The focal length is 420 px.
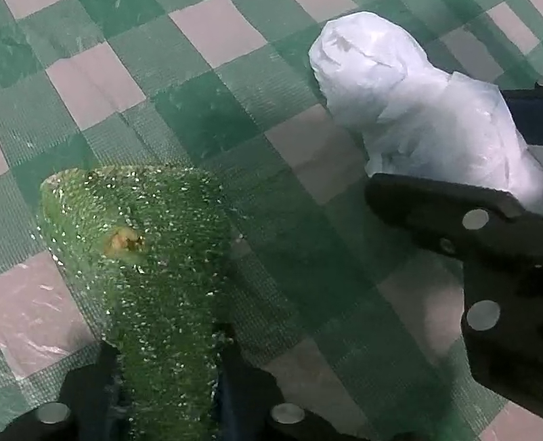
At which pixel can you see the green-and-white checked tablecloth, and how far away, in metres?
(100, 7), 0.154 metres

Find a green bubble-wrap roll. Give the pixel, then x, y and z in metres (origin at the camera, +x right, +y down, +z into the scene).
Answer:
(151, 305), at (-0.029, 0.021, 0.098)

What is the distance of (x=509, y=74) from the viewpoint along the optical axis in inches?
7.83

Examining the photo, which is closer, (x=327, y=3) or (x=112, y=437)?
(x=112, y=437)

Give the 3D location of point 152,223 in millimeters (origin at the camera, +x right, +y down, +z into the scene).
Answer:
(-33, 1, 112)

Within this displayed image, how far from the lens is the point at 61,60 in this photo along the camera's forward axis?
0.14 metres

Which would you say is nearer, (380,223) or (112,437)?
(112,437)

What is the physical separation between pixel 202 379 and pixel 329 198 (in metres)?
0.08

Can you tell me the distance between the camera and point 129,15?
15.7cm

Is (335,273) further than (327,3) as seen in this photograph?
No

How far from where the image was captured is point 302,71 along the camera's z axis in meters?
0.17

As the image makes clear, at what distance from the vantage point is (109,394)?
0.08 meters

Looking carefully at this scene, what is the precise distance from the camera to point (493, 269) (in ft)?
0.27

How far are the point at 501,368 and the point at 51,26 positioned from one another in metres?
0.19

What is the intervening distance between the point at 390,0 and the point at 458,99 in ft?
0.39

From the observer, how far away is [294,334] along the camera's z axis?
13.3cm

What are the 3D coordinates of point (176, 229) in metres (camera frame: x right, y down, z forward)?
(-0.027, 0.003, 0.115)

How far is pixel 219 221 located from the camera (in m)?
0.12

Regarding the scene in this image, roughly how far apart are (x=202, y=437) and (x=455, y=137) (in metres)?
0.10
